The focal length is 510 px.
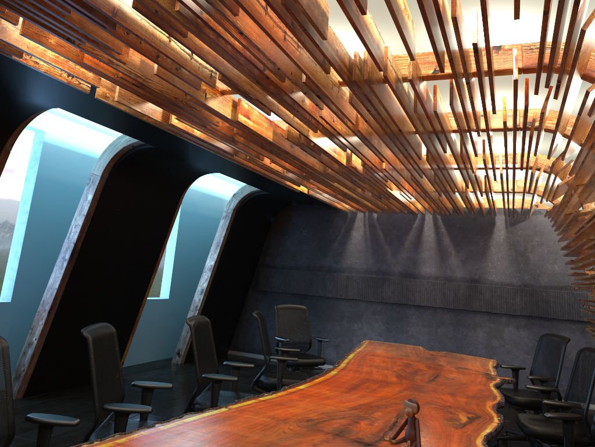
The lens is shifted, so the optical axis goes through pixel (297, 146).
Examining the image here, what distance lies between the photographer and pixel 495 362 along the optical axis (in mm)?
6169

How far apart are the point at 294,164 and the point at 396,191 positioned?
2316 millimetres

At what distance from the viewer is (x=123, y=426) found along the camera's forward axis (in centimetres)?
307

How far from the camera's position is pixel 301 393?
3.76m

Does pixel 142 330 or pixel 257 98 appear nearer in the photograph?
pixel 257 98

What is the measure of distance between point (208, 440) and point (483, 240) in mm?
7491

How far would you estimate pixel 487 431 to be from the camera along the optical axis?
3.15 m

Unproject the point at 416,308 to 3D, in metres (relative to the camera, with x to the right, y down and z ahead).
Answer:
(2.15, 2.91, 9.19)

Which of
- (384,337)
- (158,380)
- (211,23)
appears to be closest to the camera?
(211,23)

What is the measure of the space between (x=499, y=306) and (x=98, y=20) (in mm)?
8200

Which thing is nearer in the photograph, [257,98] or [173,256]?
[257,98]

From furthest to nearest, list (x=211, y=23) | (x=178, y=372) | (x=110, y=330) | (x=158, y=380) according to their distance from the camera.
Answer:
1. (x=178, y=372)
2. (x=158, y=380)
3. (x=110, y=330)
4. (x=211, y=23)

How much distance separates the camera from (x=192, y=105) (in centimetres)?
425

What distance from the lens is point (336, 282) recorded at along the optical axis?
9.84 metres

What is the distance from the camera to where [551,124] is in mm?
4483

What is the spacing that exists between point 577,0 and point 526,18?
1529 millimetres

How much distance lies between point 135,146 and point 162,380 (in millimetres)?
3610

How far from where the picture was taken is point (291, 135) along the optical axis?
4936 mm

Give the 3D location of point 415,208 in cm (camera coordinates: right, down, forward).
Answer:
(214, 111, 925)

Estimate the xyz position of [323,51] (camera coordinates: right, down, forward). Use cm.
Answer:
(15, -55, 294)

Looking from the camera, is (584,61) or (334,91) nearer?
(584,61)

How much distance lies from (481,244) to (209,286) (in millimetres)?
4902

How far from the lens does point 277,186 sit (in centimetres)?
835
